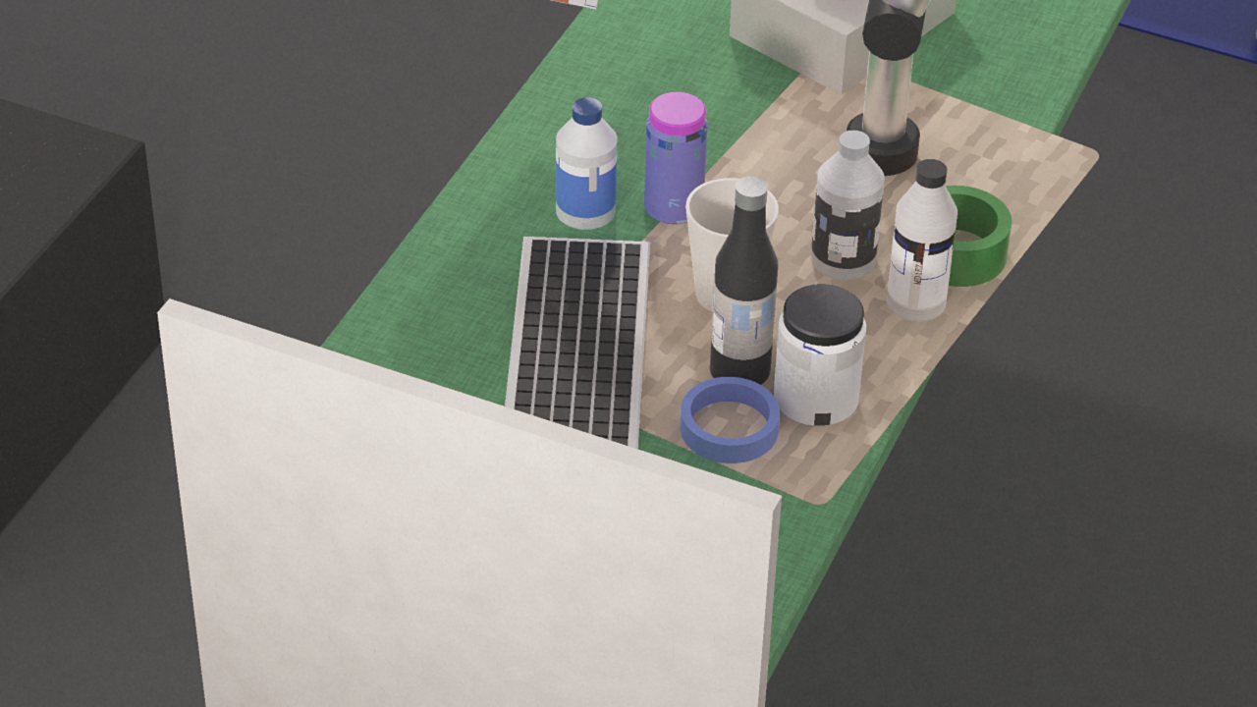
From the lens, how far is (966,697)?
3.583m

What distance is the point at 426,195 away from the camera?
4289 mm

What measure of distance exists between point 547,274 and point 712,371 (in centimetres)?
20.9

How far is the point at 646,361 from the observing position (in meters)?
2.811

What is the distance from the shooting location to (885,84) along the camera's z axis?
2967 mm

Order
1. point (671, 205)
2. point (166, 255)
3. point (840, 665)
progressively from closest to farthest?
point (671, 205) → point (840, 665) → point (166, 255)

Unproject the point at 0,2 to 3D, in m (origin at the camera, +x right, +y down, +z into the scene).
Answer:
(-1.018, -0.569, 4.629)

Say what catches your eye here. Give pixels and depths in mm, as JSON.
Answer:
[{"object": "jar", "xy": [674, 155], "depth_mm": 2897}, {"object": "bottle", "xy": [922, 245], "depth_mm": 2796}]

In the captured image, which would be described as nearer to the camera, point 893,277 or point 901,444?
point 893,277

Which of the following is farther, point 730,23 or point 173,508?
point 173,508

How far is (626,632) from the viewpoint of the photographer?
98.34 inches

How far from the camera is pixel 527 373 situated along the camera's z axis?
2770 mm

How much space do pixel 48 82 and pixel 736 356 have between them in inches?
80.33

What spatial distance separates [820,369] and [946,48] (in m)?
0.648

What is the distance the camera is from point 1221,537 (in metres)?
3.797

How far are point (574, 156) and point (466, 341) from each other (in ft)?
0.740

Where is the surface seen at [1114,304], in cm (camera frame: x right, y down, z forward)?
(70.3, -7.0, 413.8)

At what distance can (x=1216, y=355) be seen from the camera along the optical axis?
13.325ft
